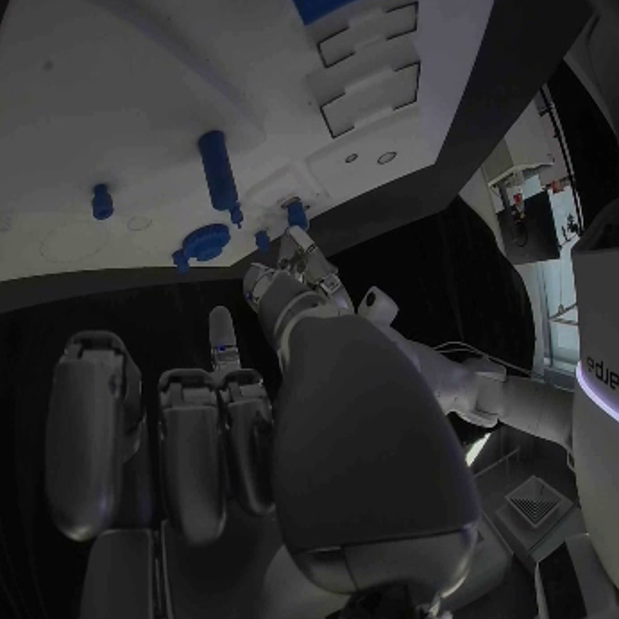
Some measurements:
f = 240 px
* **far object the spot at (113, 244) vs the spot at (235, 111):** The spot at (113, 244)
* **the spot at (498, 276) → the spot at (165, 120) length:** 75.9 inches
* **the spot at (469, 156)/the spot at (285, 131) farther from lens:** The spot at (469, 156)
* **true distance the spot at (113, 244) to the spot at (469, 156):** 20.4 inches
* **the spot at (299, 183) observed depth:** 10.7 inches
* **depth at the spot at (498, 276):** 56.3 inches
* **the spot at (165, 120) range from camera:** 4.1 inches
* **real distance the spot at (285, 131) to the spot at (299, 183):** 3.6 inches
